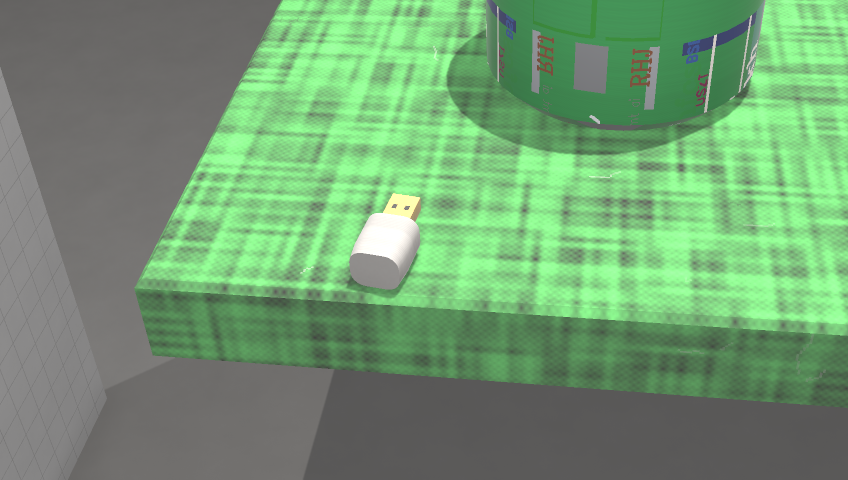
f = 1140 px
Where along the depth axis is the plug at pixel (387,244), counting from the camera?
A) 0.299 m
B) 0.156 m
A)
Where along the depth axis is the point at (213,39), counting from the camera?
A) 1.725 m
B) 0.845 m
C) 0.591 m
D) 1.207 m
A)
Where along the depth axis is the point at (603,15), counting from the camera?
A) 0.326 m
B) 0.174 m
A)
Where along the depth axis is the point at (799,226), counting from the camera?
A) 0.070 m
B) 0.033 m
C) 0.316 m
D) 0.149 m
C)
